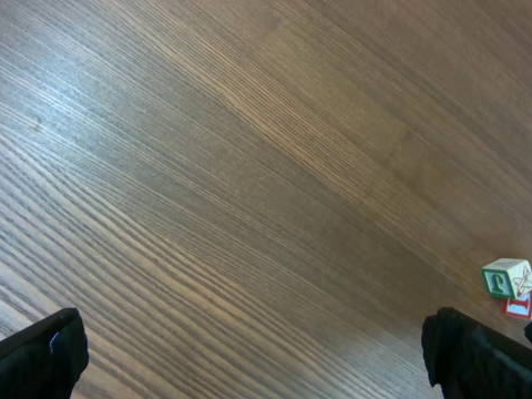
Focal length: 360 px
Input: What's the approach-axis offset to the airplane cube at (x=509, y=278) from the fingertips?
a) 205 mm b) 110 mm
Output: a) 205 mm
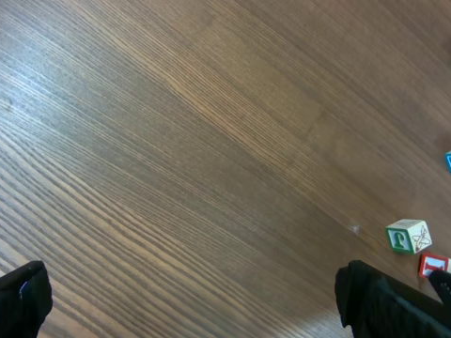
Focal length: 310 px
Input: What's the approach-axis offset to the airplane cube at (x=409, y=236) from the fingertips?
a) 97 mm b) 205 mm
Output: b) 205 mm
